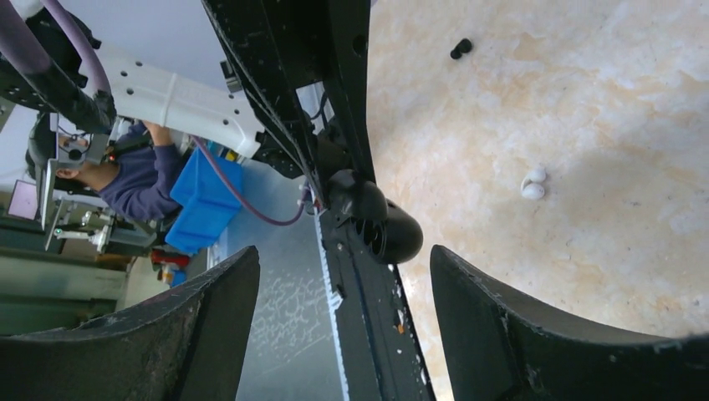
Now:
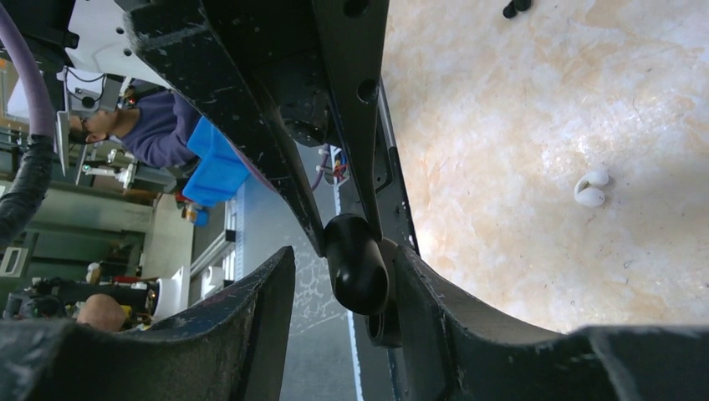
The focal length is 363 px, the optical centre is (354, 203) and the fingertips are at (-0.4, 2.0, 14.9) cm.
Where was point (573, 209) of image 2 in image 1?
[522, 204]
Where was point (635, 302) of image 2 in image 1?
[578, 273]
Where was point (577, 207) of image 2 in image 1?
[524, 202]
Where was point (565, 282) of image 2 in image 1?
[522, 267]
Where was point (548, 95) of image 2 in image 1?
[492, 116]
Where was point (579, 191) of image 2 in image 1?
[524, 188]
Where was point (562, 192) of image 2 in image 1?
[511, 192]
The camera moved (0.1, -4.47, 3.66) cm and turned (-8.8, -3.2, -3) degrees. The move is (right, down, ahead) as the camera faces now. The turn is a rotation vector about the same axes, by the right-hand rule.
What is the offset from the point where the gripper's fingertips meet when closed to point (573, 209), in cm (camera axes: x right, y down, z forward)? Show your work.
Same point in image 1: (522, 204)
Lens distortion: small
Without the rotation = (522, 204) rotated by (8.8, 3.2, 3) degrees = (550, 157)
Disparity in y = 157 - 209 = -52 px
Pixels from centre = 157 - 203 = -46 px
Depth = (focal length * move down - pixels from centre * move ahead) / disparity = (363 * (-4.47) - (-46) * 3.66) / (-52) = (-1622.61 - (-168.36)) / (-52) = -1454.25 / (-52) = 28.0 cm
Right of the camera: about 17.1 cm
Down from the camera: about 0.5 cm
From the fingertips = (right, down, depth) - fingertips = (17.1, 0.5, 28.0) - (-0.4, 2.0, 14.9) = (17.5, -1.5, 13.1) cm
Would the fingertips close on that exact spot? no
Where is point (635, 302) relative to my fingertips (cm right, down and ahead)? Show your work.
Same point in image 1: (578, 273)
Lens distortion: small
Without the rotation = (578, 273) rotated by (8.8, 3.2, 3) degrees = (599, 230)
Disparity in y = 230 - 302 = -72 px
Pixels from centre = 230 - 203 = 27 px
Depth = (focal length * move down - pixels from centre * move ahead) / disparity = (363 * (-4.47) - 27 * 3.66) / (-72) = (-1622.61 - 98.82) / (-72) = -1721.43 / (-72) = 23.9 cm
Right of the camera: about 18.8 cm
Down from the camera: about 6.6 cm
From the fingertips = (right, down, depth) - fingertips = (18.8, 6.6, 23.9) - (-0.4, 2.0, 14.9) = (19.2, 4.6, 9.0) cm
Would the fingertips close on that exact spot? no
